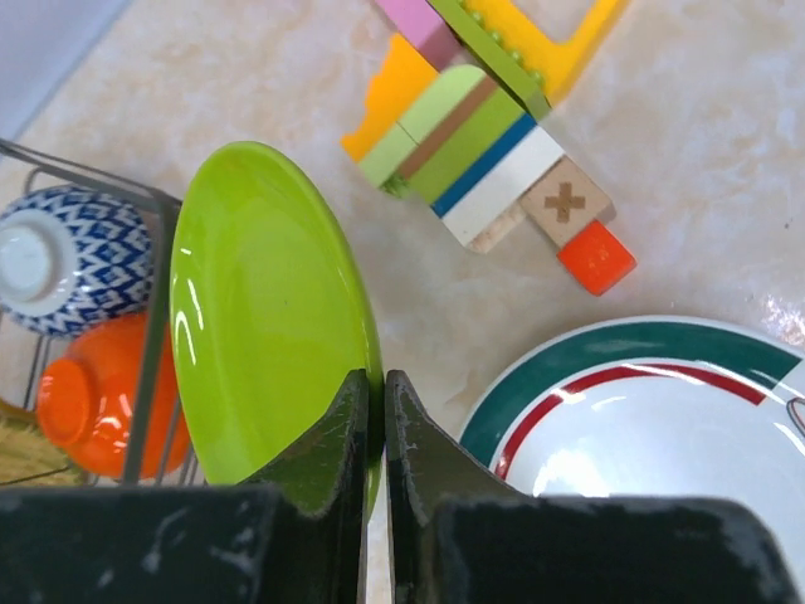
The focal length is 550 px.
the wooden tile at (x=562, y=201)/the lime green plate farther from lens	the wooden tile
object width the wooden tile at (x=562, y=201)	1.2in
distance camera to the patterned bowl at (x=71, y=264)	13.5in
